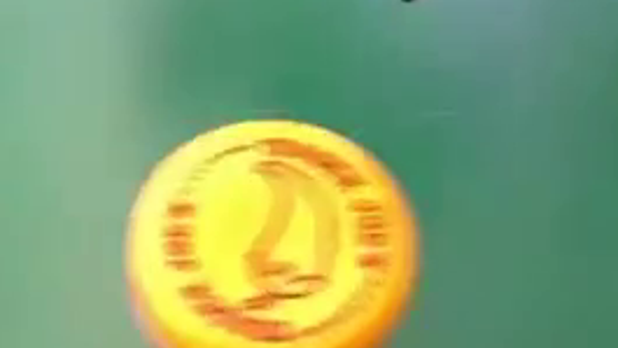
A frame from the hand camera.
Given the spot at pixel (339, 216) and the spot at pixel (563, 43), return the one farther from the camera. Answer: Farther: the spot at pixel (563, 43)
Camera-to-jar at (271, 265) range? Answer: 137 millimetres or so.
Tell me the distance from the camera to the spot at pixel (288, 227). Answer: 141 millimetres.
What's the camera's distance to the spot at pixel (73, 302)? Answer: Approximately 231 millimetres.
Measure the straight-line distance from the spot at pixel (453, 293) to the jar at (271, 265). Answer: My estimate is 120 millimetres.
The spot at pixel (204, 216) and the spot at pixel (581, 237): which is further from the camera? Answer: My answer is the spot at pixel (581, 237).
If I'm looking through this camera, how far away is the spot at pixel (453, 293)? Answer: Close to 243 millimetres.
